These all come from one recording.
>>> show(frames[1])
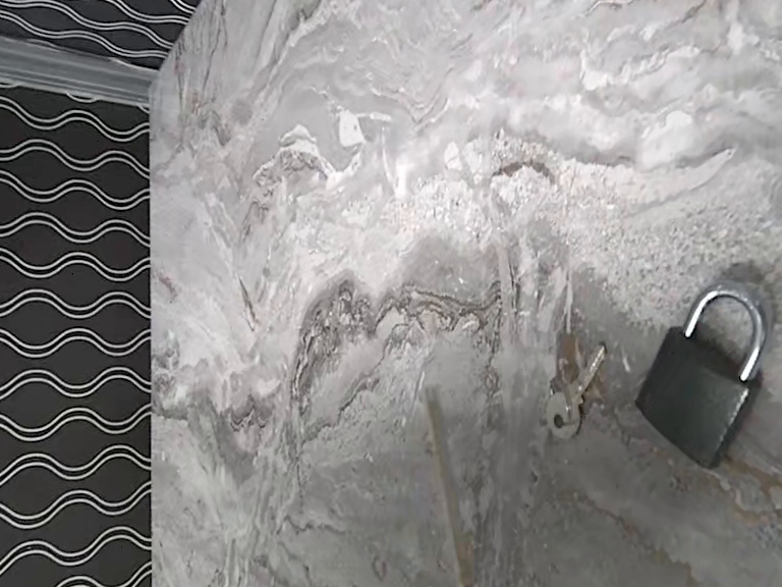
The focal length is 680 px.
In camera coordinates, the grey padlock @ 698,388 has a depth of 207 mm.
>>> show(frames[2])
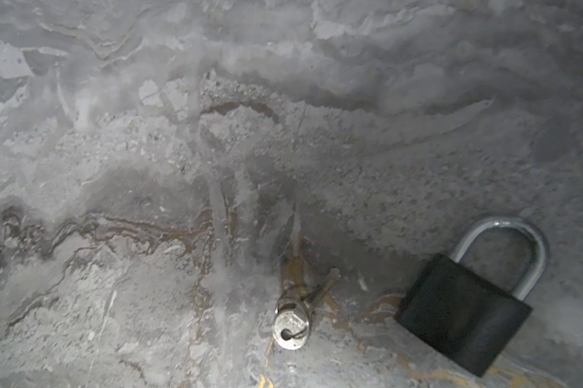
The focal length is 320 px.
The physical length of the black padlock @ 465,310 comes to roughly 52 mm.
